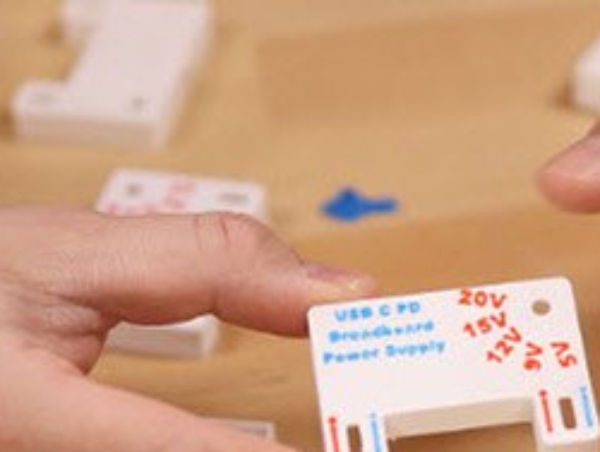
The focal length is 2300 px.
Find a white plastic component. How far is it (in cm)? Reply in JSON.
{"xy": [454, 371], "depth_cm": 46.5}
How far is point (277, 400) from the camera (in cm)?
55.2
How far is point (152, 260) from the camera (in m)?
0.476
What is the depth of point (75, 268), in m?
0.475
